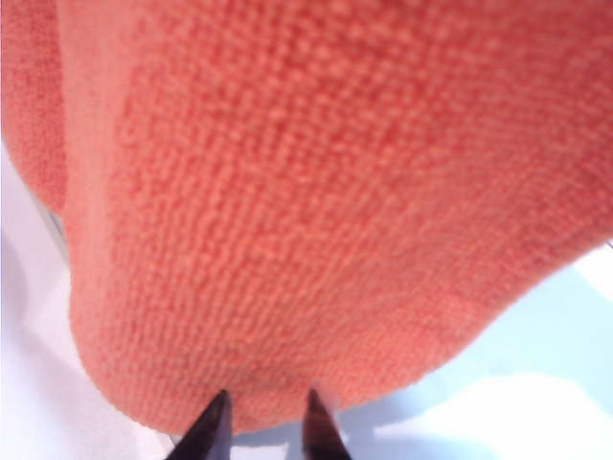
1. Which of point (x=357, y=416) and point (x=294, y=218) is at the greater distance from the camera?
Point (x=357, y=416)
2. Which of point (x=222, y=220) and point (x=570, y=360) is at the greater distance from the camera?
Point (x=570, y=360)
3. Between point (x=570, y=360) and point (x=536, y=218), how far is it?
14.4 cm
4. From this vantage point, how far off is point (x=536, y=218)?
7.1 cm
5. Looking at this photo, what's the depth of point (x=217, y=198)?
6.1 cm
